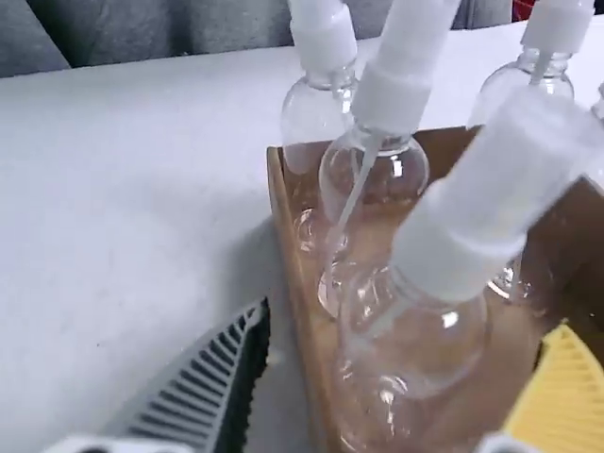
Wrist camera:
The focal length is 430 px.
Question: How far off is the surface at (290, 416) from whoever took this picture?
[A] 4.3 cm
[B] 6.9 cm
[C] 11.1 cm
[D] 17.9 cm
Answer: [D] 17.9 cm

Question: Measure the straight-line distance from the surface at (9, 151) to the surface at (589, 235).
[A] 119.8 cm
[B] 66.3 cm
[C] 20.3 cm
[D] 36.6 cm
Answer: [D] 36.6 cm

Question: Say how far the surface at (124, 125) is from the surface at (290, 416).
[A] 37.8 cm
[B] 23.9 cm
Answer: [B] 23.9 cm

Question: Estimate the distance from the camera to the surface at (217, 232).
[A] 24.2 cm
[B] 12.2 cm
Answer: [A] 24.2 cm

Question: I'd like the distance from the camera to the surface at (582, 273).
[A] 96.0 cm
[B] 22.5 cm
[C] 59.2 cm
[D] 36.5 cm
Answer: [B] 22.5 cm

